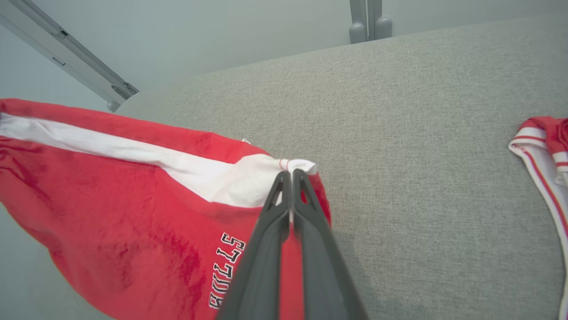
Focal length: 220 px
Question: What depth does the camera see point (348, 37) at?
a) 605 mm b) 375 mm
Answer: a) 605 mm

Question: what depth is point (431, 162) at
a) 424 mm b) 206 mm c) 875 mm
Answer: b) 206 mm

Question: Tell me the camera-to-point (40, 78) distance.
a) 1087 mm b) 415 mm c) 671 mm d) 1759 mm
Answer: c) 671 mm

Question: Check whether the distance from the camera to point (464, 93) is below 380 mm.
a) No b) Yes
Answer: b) Yes

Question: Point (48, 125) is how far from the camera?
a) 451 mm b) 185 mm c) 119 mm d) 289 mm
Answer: b) 185 mm

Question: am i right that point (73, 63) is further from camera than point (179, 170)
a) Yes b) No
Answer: a) Yes

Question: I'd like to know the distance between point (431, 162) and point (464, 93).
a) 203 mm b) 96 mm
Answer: b) 96 mm

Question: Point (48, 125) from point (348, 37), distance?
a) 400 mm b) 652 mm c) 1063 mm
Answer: b) 652 mm

